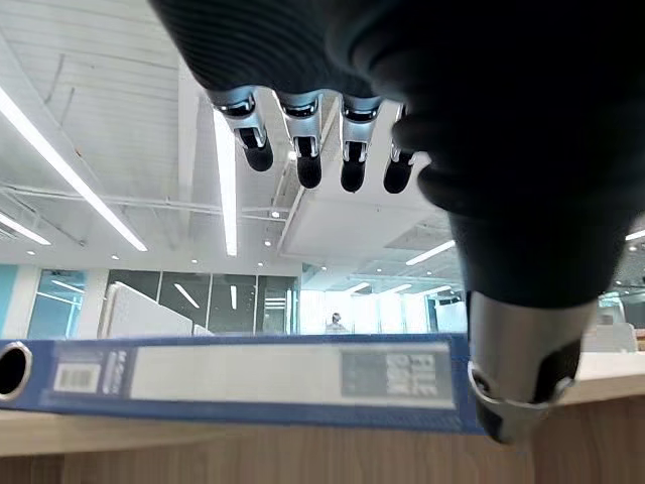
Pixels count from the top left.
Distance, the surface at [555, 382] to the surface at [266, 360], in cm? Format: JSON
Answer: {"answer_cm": 11.9}
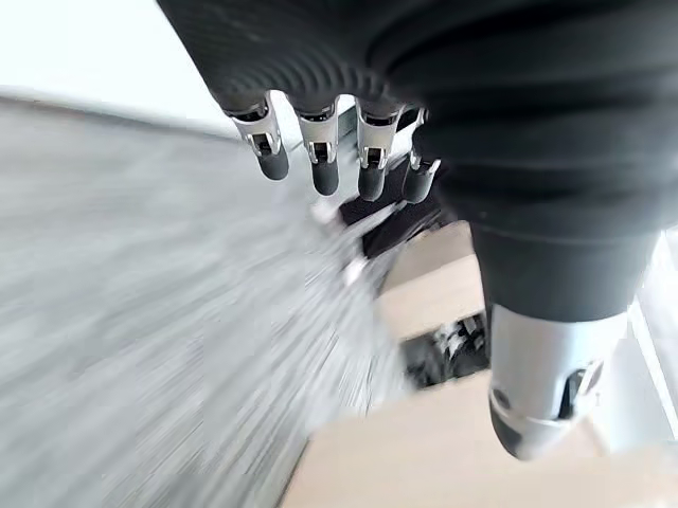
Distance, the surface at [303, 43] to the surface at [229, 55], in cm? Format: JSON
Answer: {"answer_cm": 2.1}
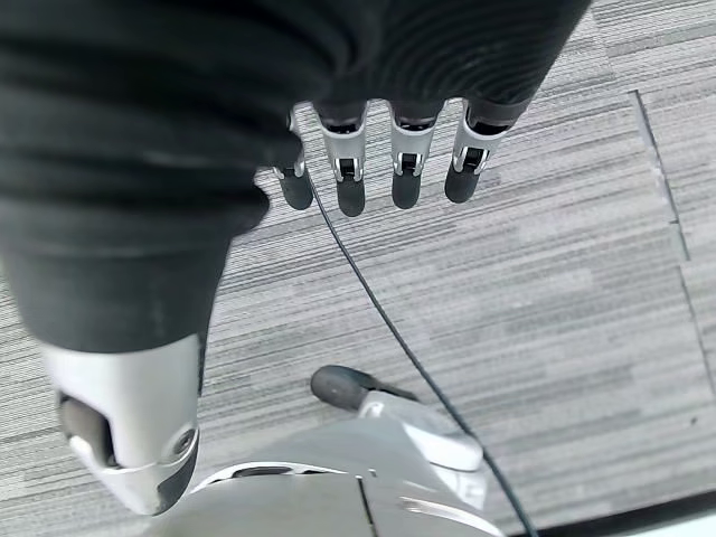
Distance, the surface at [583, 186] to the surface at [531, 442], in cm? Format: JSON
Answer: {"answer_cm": 42.7}
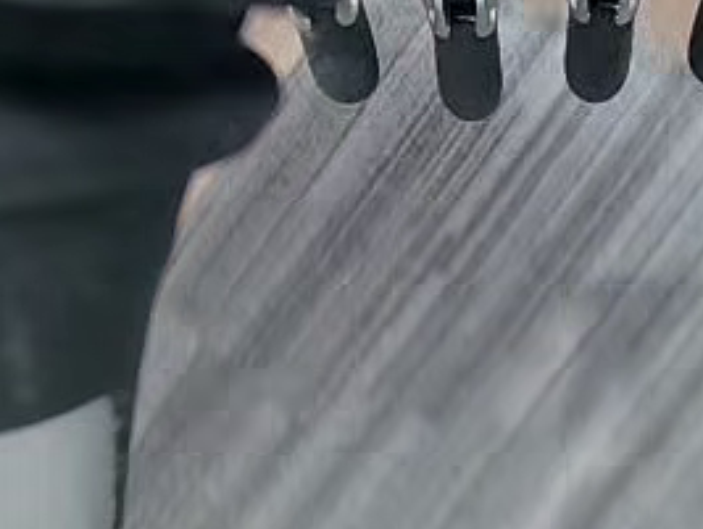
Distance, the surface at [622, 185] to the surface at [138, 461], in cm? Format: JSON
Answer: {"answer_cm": 44.8}
